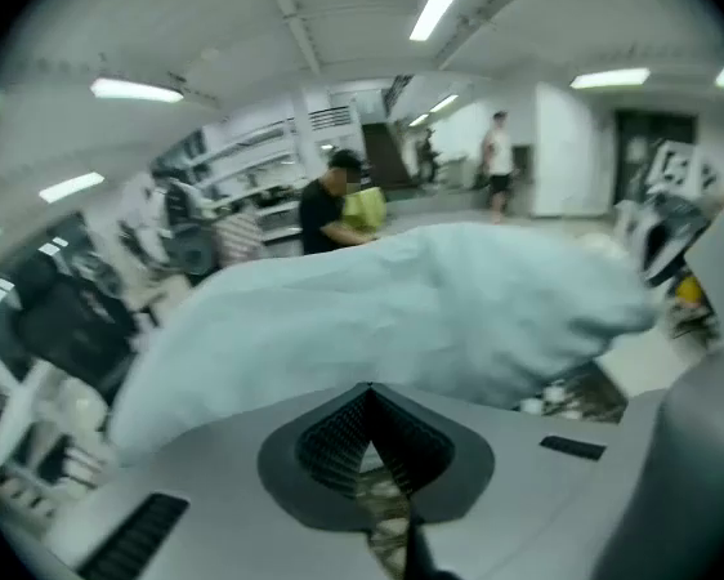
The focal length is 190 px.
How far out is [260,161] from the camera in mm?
2581

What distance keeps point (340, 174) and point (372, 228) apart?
0.91 m

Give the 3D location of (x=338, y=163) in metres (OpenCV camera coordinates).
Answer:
(-0.149, -0.760, 1.038)

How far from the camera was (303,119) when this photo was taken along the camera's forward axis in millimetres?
2580

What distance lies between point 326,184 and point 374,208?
0.80m

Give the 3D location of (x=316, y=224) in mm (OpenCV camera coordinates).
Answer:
(-306, -432, 1240)

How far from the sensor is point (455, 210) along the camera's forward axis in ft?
11.52

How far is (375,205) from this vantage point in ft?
6.12

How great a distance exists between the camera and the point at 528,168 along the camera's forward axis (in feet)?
7.47

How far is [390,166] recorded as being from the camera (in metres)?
5.37

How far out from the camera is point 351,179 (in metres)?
1.10

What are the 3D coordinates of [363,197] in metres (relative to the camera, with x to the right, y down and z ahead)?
(0.013, -0.878, 1.742)

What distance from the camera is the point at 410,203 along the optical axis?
11.566 ft

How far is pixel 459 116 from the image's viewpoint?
3.57m
